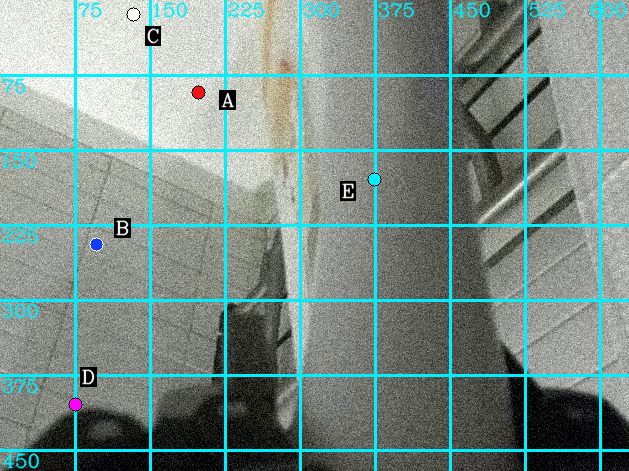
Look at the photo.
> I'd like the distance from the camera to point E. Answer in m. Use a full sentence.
Relative to the camera, point E sits at a depth of 0.14 m.
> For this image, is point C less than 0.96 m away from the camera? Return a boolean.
False
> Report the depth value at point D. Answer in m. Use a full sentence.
Looking through the camera, point D is about 1.33 m away.
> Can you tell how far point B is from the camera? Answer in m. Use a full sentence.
The camera depth at point B is 1.60 m.
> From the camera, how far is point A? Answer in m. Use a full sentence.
From where the picture was taken, point A is about 1.76 m away.
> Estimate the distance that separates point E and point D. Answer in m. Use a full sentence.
The Euclidean distance from point E to point D measures 1.28 m.
